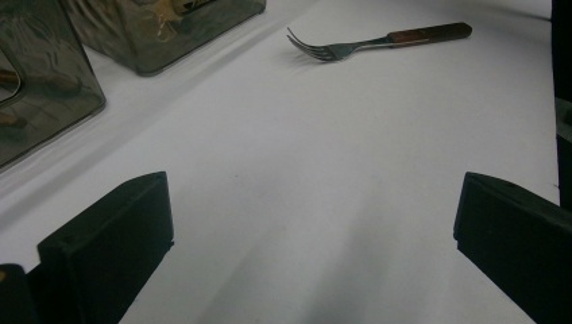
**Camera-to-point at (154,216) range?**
7.3cm

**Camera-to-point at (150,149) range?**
16.6cm

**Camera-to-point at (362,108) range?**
20.8cm

